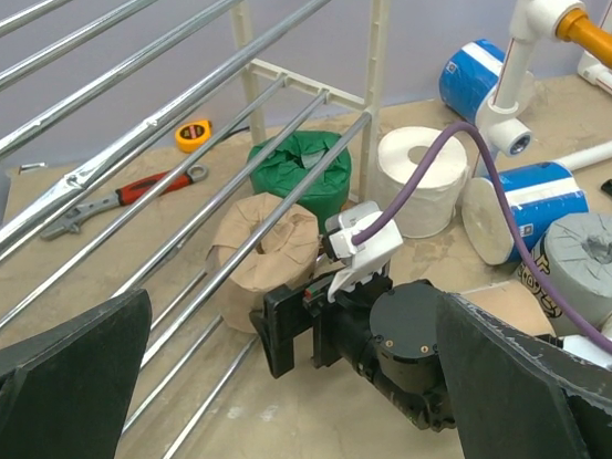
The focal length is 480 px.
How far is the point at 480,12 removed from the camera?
28.59 inches

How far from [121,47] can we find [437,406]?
601mm

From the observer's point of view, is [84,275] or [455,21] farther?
[455,21]

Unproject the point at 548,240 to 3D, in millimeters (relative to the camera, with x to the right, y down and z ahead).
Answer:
(251, 11, 487)

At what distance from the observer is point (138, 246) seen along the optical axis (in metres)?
0.651

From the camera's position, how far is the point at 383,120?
797mm

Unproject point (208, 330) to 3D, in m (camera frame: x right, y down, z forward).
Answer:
(-0.112, 0.116, 0.554)

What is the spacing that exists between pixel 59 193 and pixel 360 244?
0.667ft

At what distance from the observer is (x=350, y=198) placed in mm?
644

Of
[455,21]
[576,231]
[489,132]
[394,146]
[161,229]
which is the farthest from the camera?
[455,21]

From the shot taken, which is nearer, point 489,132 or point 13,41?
point 489,132

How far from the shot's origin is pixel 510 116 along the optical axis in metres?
0.529

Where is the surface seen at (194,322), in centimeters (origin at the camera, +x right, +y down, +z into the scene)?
(-13.4, 11.1, 57.7)

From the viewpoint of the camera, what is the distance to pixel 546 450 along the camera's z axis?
0.077 meters

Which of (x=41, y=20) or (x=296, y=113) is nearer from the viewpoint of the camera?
(x=41, y=20)

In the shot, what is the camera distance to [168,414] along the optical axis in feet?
1.676

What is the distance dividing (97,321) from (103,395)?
0.060 feet

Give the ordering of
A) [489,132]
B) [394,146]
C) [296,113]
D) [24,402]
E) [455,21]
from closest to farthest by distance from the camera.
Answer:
1. [24,402]
2. [489,132]
3. [394,146]
4. [455,21]
5. [296,113]

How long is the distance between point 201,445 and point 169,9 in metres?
0.534

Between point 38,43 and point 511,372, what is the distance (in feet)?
2.348

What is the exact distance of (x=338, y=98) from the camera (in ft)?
1.726

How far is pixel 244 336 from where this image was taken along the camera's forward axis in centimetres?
56.2

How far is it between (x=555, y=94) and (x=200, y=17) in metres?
0.719
